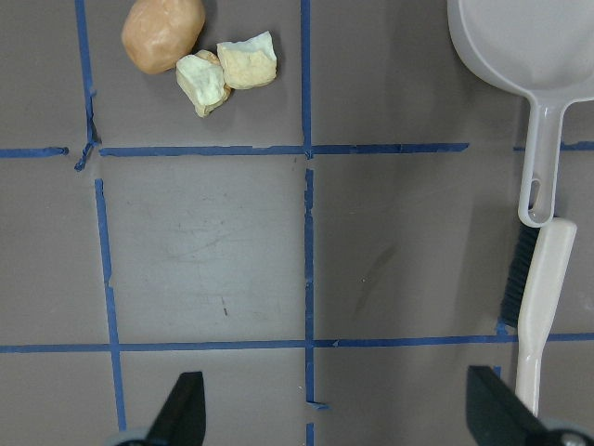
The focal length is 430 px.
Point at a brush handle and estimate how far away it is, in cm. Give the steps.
Pixel: (549, 262)
Endpoints: (520, 310), (553, 317)
Size in the image = sqrt((553 - 520)**2 + (317 - 310)**2) = 34 px
Actual size ~ 3.7 cm
Depth = focal length * actual size / size in the image = 430 * 3.7 / 34 = 46.8 cm
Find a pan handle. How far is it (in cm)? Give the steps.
Pixel: (543, 139)
Endpoints: (534, 227), (549, 100)
Size in the image = sqrt((549 - 534)**2 + (227 - 100)**2) = 128 px
Actual size ~ 12.8 cm
Depth = focal length * actual size / size in the image = 430 * 12.8 / 128 = 43.0 cm
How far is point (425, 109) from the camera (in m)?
0.483
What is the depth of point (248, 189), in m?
0.496
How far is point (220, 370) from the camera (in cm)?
54.0
